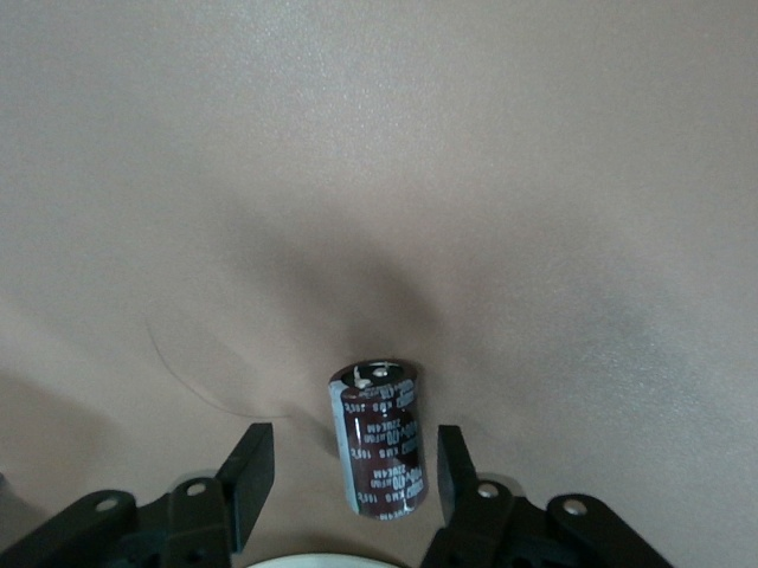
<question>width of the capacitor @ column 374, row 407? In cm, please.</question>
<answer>About 3 cm</answer>
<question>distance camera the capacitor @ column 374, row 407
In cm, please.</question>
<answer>About 14 cm</answer>
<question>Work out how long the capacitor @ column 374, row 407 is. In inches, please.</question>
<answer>About 2 in</answer>
